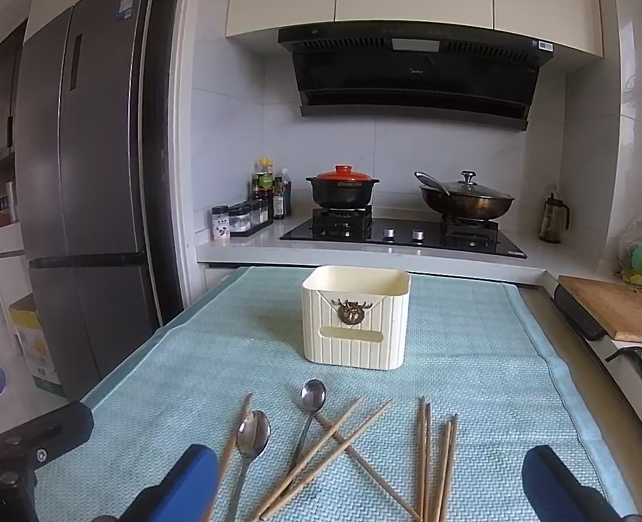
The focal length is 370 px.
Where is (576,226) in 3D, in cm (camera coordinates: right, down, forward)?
(91.1, -17.1, 111.0)

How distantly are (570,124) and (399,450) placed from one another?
142.9 cm

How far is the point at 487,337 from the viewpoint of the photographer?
64.4cm

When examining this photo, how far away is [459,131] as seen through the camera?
1374 mm

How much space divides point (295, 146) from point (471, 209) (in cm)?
81.7

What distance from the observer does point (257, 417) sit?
414 mm

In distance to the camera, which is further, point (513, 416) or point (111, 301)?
point (111, 301)

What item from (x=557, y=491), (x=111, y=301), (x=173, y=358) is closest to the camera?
(x=557, y=491)

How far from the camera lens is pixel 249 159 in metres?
1.47

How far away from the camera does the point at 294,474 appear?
339 millimetres

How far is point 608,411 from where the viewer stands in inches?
15.68

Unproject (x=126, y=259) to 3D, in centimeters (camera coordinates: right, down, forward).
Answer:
(-66.4, -3.6, 114.2)

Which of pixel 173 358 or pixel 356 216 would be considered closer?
pixel 173 358

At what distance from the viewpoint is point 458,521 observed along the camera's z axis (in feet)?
0.89

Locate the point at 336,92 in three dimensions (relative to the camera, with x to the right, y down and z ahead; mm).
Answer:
(40, -665, 1337)

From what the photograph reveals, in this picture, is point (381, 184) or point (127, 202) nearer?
point (127, 202)

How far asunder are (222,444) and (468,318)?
0.56 metres

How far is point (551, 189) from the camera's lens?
1319 mm

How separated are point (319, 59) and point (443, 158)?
24.93 inches

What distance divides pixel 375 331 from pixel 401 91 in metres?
1.07

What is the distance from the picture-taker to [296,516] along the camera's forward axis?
0.29m

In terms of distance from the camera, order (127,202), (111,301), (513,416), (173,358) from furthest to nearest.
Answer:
(111,301) → (127,202) → (173,358) → (513,416)

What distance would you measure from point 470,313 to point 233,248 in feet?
2.28
